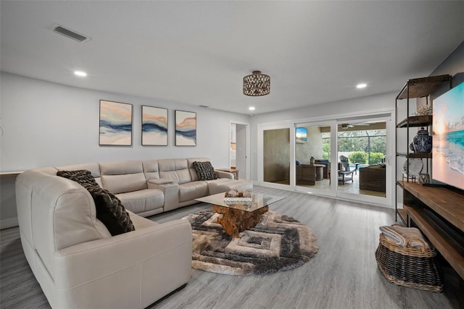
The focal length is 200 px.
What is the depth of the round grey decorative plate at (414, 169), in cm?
290.8
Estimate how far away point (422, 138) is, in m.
2.580
